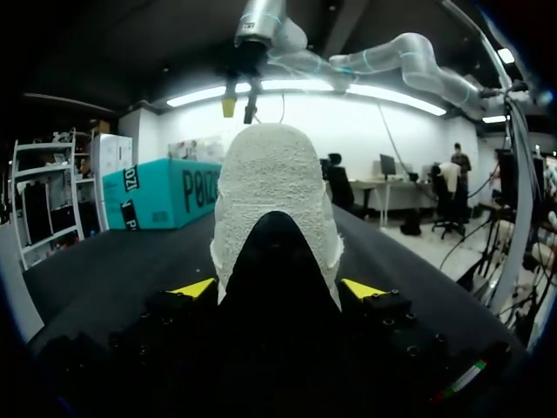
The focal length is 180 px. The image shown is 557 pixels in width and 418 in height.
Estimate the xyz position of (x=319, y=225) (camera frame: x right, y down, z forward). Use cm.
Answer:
(2.1, 0.6, 9.3)

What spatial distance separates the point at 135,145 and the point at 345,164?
13.070 feet

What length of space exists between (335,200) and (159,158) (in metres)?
3.47

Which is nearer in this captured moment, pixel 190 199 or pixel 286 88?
pixel 190 199

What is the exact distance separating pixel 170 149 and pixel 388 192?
13.863 ft

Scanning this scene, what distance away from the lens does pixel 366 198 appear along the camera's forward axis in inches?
79.22

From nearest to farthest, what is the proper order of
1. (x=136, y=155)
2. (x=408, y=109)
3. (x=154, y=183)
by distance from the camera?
(x=154, y=183)
(x=136, y=155)
(x=408, y=109)

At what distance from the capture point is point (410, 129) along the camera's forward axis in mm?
2929

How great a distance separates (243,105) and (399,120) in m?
3.22

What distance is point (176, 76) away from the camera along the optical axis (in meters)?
2.39

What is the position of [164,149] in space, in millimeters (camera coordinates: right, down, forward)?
(-2381, -1343, 3131)

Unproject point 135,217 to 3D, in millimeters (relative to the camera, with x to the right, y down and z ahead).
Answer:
(-356, 9, 354)

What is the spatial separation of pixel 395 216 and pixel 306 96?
9.644 ft

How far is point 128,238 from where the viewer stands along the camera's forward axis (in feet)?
0.99

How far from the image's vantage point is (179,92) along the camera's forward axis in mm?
2489

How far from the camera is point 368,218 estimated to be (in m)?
3.09

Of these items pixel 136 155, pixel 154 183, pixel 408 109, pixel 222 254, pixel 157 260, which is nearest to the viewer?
pixel 222 254

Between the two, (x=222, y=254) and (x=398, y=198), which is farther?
(x=398, y=198)

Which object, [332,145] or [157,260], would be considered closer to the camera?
[157,260]

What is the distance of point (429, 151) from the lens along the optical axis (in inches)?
116.86

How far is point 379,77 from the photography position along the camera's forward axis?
93.55 inches

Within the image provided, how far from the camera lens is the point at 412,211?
3187 mm

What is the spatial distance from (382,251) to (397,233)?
2.66 meters
